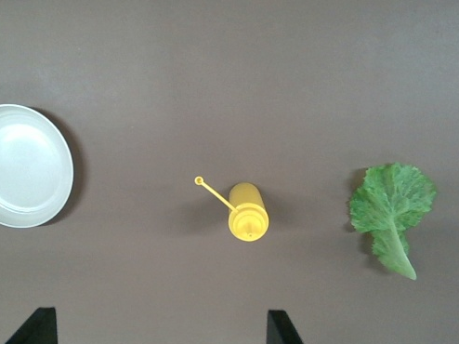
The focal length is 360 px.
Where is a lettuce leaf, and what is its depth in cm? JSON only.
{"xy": [396, 194], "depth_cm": 51.7}
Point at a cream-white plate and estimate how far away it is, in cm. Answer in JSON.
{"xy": [14, 163], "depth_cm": 58.6}
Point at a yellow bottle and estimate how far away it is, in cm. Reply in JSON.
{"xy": [247, 218], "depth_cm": 41.7}
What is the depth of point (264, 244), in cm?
57.3
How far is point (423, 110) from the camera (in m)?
0.510
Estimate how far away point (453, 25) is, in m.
0.485
